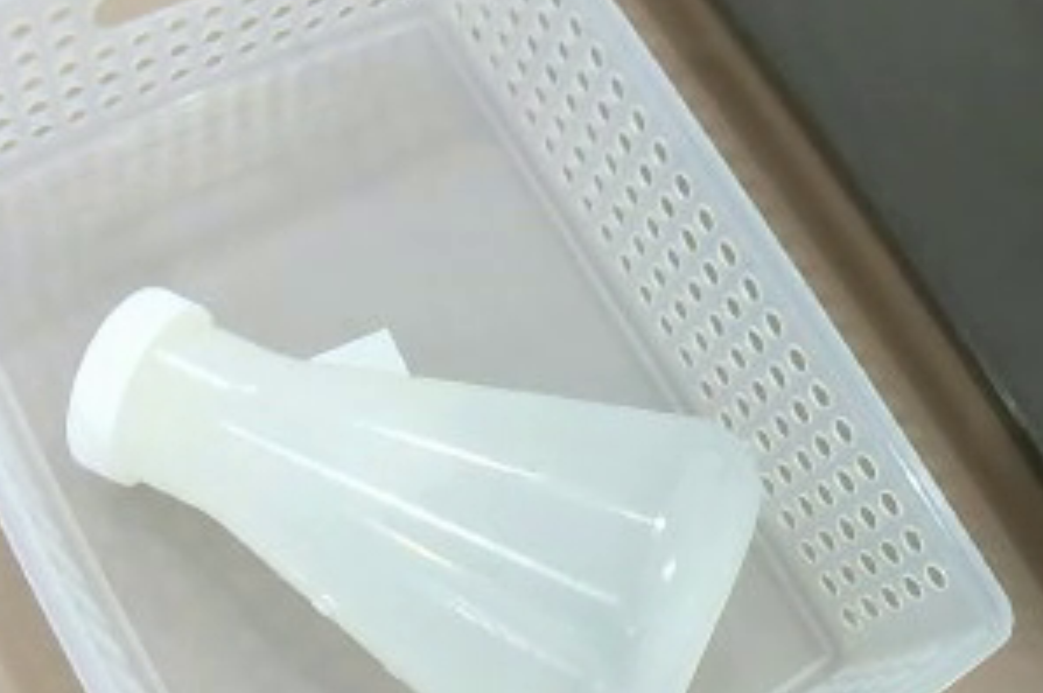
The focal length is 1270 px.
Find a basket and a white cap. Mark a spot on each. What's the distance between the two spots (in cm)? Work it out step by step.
Basket: at (404, 131), depth ≈ 39.9 cm
White cap: at (141, 323), depth ≈ 30.5 cm
Gap in the image plane ≈ 9.1 cm
Depth gap = 39.9 − 30.5 = 9.4 cm
Total distance = √(gap in the image plane² + depth gap²) = √(9.1² + 9.4²) = 13.1 cm
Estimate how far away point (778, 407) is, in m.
0.364
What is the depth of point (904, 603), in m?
0.356
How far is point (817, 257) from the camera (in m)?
0.435
